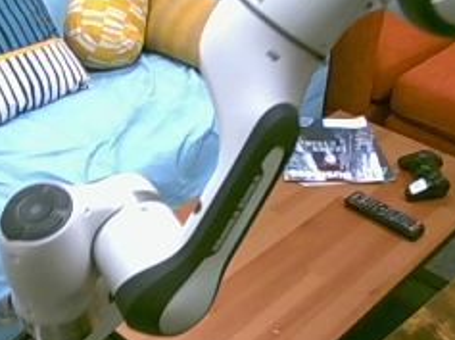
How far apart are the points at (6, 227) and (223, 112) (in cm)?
23.1
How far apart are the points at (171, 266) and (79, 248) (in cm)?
9.5
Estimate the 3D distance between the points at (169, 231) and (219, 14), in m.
0.216
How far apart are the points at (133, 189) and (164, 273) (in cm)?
12.2
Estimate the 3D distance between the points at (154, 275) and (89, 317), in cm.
13.9
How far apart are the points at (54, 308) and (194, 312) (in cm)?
14.5
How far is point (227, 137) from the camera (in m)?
0.688
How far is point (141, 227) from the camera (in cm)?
75.2
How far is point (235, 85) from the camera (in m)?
0.683
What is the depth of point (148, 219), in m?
0.761
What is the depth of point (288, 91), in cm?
69.6
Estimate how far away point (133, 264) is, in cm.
72.7
